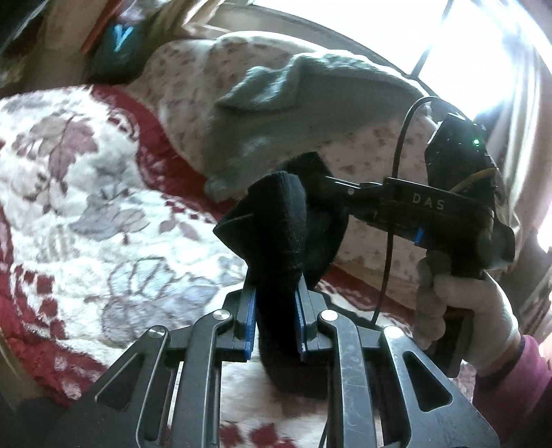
Prompt: what is distance of the point at (291, 109) to the camera
Measure in inches.
Response: 17.9 in.

Prompt: what is distance of the black pants located at (286, 227) to the camera
Measure in inches.
Response: 3.8 in.

Prompt: what is distance of the point at (196, 307) to the camera
Measure in inches.
Response: 8.2 in.

Prompt: what is distance of the point at (125, 273) to the camera
Measure in inches.
Response: 7.8 in.

